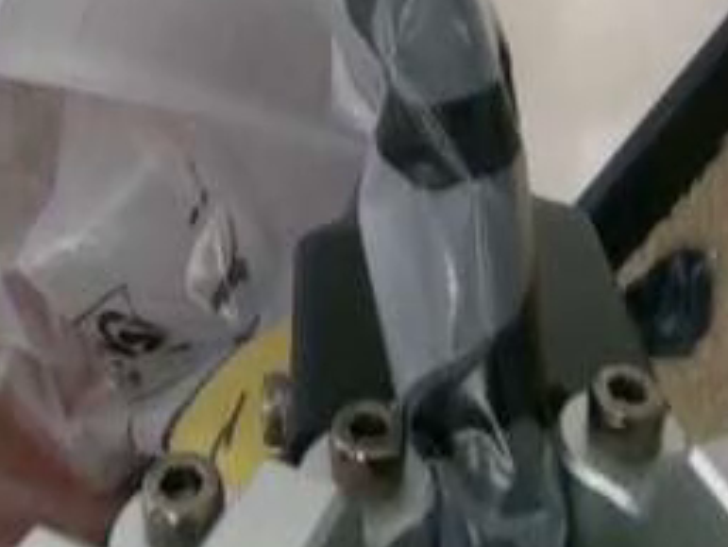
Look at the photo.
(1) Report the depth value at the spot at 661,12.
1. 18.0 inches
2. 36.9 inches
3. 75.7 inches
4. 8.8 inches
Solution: 1
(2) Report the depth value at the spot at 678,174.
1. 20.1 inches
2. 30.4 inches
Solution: 1
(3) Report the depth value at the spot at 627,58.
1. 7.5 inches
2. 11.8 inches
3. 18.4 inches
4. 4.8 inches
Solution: 3
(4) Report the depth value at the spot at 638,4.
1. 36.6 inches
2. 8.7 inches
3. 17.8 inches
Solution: 3
